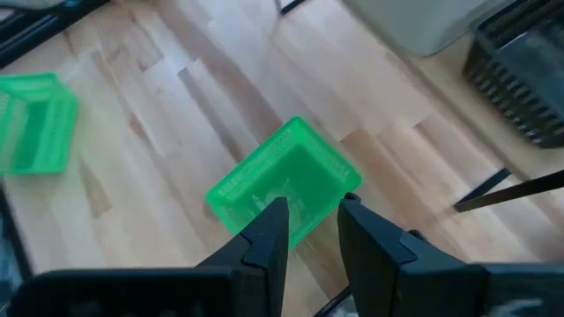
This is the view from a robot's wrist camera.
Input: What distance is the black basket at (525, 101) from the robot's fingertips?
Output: 187 mm.
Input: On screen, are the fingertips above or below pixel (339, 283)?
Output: Above.
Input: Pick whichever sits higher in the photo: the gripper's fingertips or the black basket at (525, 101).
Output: The black basket at (525, 101).
